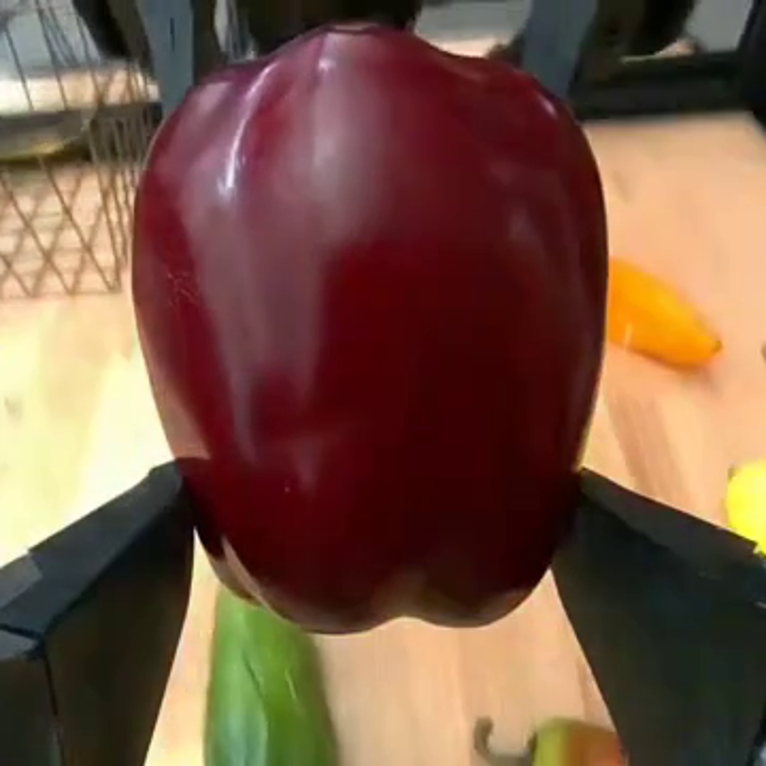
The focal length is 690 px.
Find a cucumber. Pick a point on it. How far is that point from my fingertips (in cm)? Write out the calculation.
Where the fingertips would meet: at (371, 510), depth ~ 11.0 cm
Cucumber: at (271, 730), depth ~ 23.8 cm
Ahead = object depth - fingertip depth = 23.8 - 11.0 = 12.8 cm
Right of the fingertips ~ -2.3 cm
Down from the fingertips ~ 9.9 cm
Straight-line distance = sqrt(ahead**2 + right**2 + down**2) = sqrt(12.8**2 + (-2.3)**2 + 9.9**2) = 16.3 cm
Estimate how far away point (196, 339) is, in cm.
8.6
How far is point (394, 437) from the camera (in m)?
0.082
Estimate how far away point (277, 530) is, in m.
0.088
